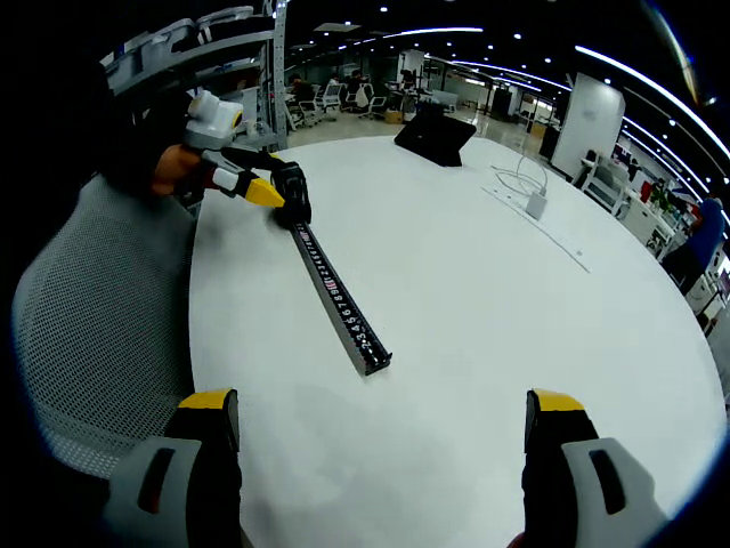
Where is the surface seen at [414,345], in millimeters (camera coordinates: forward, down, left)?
(222, 62, -38)

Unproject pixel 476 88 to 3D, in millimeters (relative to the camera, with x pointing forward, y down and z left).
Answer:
(4290, -4843, -2561)

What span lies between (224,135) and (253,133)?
105.3 cm

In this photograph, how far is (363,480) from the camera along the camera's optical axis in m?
0.137

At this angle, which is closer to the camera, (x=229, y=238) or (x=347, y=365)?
(x=347, y=365)

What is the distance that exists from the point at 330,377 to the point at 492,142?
1189mm

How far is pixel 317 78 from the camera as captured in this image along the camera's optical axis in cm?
403.0

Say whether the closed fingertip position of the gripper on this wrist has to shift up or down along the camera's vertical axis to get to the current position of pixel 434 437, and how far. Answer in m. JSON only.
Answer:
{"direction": "down", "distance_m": 0.066}

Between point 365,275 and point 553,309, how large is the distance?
10.02 inches

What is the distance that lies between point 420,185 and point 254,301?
0.377 metres

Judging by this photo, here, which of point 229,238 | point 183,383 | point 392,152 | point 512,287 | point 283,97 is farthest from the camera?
point 283,97

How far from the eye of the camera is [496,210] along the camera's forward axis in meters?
0.420

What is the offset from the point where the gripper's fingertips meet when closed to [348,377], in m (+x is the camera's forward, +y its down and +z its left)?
(0.072, 0.023, 0.027)

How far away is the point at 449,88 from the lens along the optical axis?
435.2cm

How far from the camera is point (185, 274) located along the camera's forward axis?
11.22 inches

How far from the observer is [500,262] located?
0.314 meters

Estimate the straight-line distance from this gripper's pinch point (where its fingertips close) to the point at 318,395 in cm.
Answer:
8.5

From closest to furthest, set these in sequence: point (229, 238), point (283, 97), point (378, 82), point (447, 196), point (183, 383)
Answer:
point (183, 383) < point (229, 238) < point (447, 196) < point (283, 97) < point (378, 82)

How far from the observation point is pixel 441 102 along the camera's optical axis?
4.094 metres

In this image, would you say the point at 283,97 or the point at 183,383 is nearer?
the point at 183,383

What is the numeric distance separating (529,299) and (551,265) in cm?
11.4

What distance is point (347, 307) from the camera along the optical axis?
0.233 m

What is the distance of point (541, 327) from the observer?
0.240m

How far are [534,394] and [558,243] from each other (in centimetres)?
41.0

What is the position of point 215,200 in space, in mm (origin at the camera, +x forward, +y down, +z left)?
(409, -167, 336)

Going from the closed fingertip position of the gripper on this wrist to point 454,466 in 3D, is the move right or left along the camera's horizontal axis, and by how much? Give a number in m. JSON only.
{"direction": "right", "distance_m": 0.060}

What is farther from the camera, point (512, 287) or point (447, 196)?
point (447, 196)
